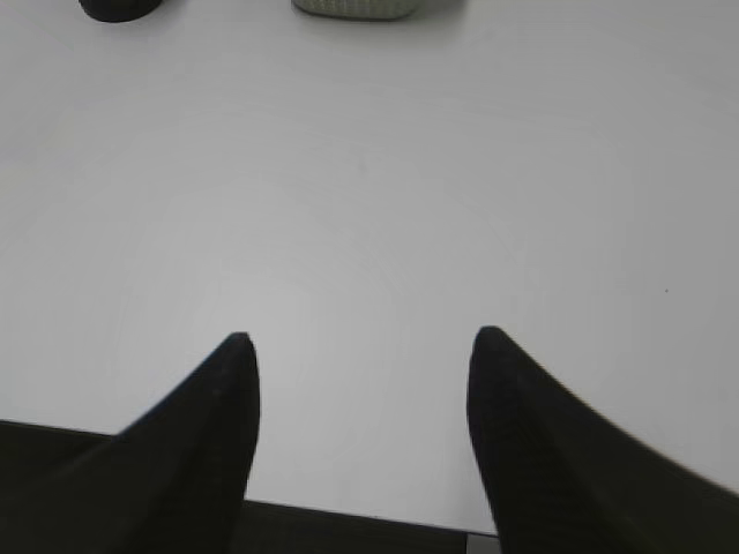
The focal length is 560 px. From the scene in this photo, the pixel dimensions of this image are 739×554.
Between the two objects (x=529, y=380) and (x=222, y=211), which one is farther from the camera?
(x=222, y=211)

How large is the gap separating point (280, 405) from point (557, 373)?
0.546 ft

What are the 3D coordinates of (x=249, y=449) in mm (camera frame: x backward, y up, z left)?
(-113, -38, 24)

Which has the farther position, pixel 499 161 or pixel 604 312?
pixel 499 161

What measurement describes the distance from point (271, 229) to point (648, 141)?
28.5 centimetres

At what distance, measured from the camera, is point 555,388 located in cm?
9.3

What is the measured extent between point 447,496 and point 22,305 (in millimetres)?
292

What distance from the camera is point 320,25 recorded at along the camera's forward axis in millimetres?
494

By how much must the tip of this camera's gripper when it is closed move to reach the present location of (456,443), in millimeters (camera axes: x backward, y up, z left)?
(-202, -81, -49)

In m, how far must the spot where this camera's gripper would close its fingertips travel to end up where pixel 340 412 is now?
0.22

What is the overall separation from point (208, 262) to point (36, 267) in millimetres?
116

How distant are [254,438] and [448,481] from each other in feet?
0.74

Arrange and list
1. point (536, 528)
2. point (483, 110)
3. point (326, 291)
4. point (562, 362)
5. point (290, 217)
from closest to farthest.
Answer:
1. point (536, 528)
2. point (562, 362)
3. point (326, 291)
4. point (290, 217)
5. point (483, 110)

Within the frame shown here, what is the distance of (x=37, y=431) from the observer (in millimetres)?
335

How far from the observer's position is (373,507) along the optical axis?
0.31 metres

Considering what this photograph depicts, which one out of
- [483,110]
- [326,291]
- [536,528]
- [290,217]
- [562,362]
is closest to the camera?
[536,528]

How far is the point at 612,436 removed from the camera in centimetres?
7.9

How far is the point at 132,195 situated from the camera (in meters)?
0.41

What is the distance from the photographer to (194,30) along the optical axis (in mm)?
495

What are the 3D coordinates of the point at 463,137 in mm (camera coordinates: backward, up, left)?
(-431, 90, -70)

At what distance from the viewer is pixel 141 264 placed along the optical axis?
38.4 centimetres

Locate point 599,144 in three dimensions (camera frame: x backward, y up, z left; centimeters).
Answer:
(-42.5, 8.3, -17.0)

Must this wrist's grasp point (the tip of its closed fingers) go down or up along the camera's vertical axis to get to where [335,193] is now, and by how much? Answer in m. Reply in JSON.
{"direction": "up", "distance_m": 0.071}

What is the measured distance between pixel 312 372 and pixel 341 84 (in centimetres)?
24.0

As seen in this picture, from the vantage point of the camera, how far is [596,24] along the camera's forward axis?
1.594 ft

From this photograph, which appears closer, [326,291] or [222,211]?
[326,291]

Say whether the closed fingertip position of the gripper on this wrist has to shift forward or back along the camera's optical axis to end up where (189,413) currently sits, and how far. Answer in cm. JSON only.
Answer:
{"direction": "back", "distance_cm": 3.5}
